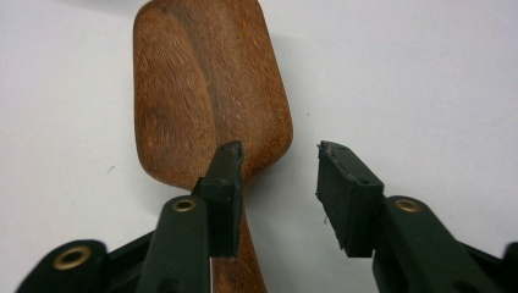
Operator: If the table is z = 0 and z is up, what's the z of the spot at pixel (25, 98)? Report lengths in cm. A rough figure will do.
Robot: 0 centimetres
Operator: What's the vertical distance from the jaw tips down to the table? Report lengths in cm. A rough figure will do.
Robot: 4 centimetres
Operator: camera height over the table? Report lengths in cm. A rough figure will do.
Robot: 15 centimetres
